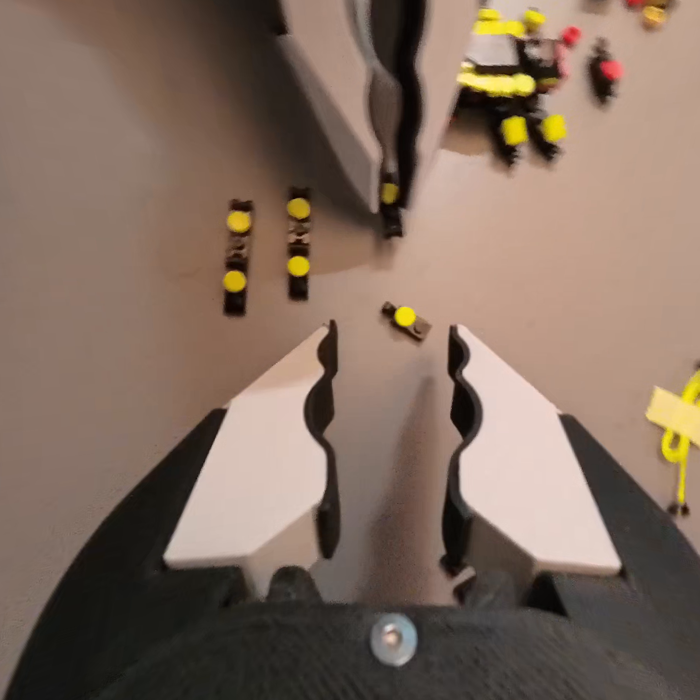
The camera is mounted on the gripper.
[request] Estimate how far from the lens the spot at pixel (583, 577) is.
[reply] The depth is 5.6cm.
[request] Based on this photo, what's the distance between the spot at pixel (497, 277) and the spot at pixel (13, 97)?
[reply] Just about 20.6cm.
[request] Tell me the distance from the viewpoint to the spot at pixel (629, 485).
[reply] Somewhere near 6.8cm.
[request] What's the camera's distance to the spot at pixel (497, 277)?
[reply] Estimated at 17.5cm.
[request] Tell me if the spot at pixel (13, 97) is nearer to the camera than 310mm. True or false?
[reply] True.
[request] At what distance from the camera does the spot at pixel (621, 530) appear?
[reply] Its depth is about 6.1cm.
